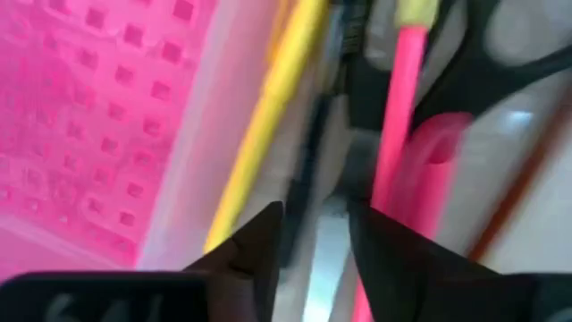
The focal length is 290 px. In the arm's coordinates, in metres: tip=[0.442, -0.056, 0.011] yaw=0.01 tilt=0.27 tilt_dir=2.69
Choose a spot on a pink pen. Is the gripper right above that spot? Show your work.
Pink pen: at (392, 134)
Where the gripper would land: (315, 211)
Gap right in the image ≈ 0.024 m
Gap up in the image ≈ 0.033 m
Image right, in the arm's axes = (cos(yaw), sin(yaw)) = (cos(0.01), sin(0.01)) = (1.000, 0.010)
Image up, in the arm's axes = (-sin(yaw), cos(yaw)) = (-0.010, 1.000)
Move = gap right × image right + gap up × image up = 0.024 × (1.000, 0.010) + 0.033 × (-0.010, 1.000) = (0.024, 0.033) m
Target = tip + move = (0.442, -0.056) + (0.024, 0.033) = (0.466, -0.023) m
Distance to move = √(0.024² + 0.033²) = 0.041 m
Lined up (within 0.02 m)? 0.041 ≥ 0.02, so no
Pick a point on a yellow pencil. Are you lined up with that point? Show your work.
Yellow pencil: at (267, 106)
Where the gripper would land: (315, 211)
Gap right in the image ≈ -0.014 m
Gap up in the image ≈ 0.039 m
Image right, in the arm's axes = (cos(yaw), sin(yaw)) = (cos(0.01), sin(0.01)) = (1.000, 0.010)
Image up, in the arm's axes = (-sin(yaw), cos(yaw)) = (-0.010, 1.000)
Move = gap right × image right + gap up × image up = -0.014 × (1.000, 0.010) + 0.039 × (-0.010, 1.000) = (-0.014, 0.039) m
Target = tip + move = (0.442, -0.056) + (-0.014, 0.039) = (0.428, -0.017) m
Distance to move = √((-0.014)² + 0.039²) = 0.041 m
Lined up (within 0.02 m)? 0.041 ≥ 0.02, so no
